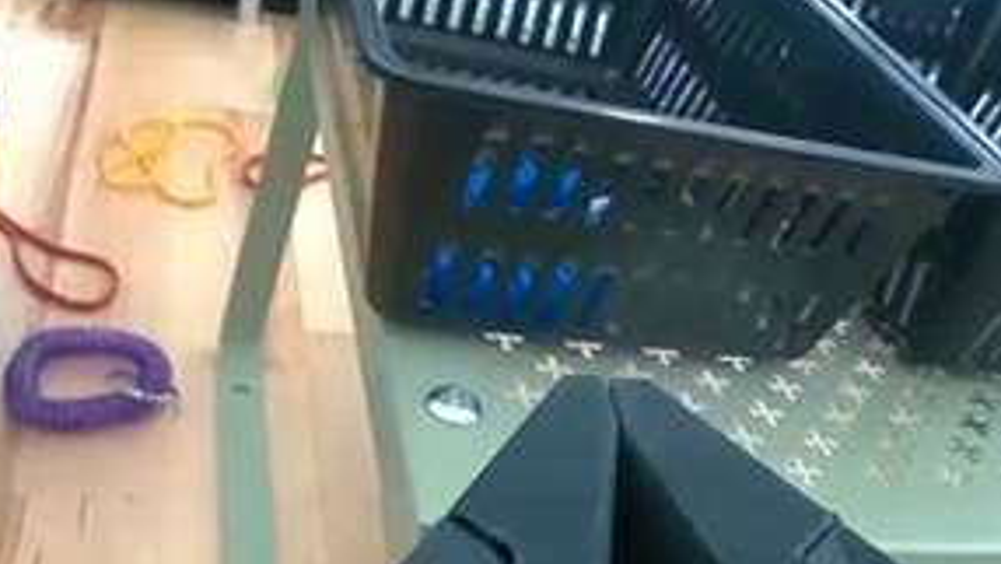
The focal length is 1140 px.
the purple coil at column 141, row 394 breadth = 52 millimetres
